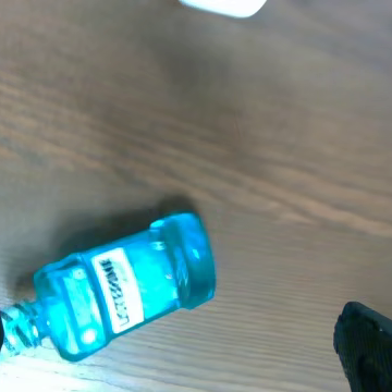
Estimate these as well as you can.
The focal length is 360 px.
Operator: how much to nudge the hand left or right for the bottle located at <123, 287>
Robot: Left: 3.1 cm
Operator: how much further does the gripper need to advance to be level with the bottle located at <123, 287>
Robot: 13.2 cm
